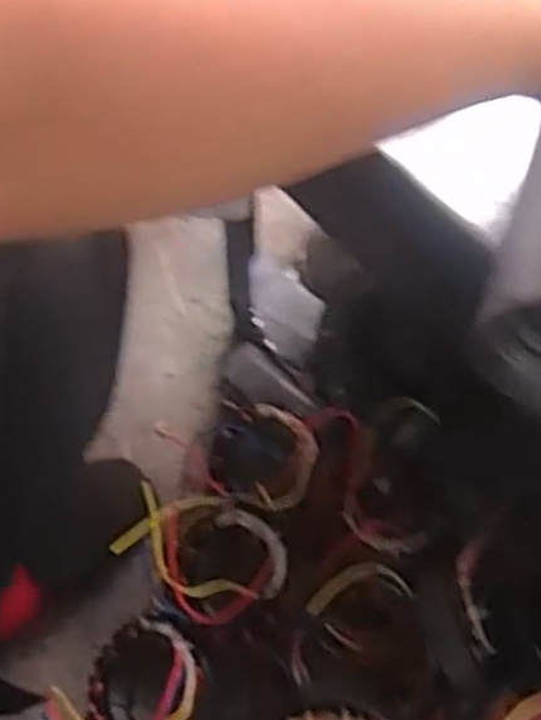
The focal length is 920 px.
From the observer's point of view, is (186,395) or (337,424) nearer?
(337,424)

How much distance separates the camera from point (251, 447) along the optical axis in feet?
2.811

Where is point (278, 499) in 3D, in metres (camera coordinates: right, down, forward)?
(0.007, 0.119, 0.812)

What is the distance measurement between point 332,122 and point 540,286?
0.117 metres

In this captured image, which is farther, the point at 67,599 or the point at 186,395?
the point at 186,395

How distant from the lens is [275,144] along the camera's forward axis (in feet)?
1.067

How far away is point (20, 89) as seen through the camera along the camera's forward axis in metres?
0.248

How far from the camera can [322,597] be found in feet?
2.485

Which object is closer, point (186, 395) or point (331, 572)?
point (331, 572)

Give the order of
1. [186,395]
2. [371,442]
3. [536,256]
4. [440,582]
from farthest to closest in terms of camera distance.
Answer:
[186,395] → [371,442] → [440,582] → [536,256]

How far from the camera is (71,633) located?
0.842 m

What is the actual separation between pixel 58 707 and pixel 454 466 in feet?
1.268

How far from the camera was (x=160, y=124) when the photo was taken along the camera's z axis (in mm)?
285

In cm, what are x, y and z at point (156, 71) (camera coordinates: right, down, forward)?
(-3.4, -8.6, 26.9)

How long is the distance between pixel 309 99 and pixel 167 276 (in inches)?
26.98

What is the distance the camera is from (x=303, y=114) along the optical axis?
0.319 meters

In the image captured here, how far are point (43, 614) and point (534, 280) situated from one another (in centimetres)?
61.5

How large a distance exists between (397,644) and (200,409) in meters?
0.301

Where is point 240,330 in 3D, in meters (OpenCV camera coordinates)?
(-0.031, -0.032, 0.960)

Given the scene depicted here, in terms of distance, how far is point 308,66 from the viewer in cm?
30.2

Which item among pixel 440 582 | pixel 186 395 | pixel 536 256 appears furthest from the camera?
pixel 186 395

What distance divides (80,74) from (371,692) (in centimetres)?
62.8

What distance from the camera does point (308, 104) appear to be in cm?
31.6
